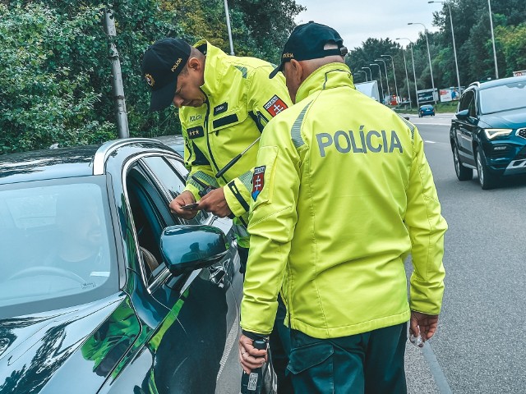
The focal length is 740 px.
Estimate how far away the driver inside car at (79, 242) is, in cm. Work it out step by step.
Edges: (75, 191), (86, 282)
True size ≈ 35.2 cm
Size in pixels = √((86 − 75)² + (282 − 191)²) = 92 px
Distance = focal length × true size ÷ size in pixels = 740 × 35.2 ÷ 92 = 283.1 cm
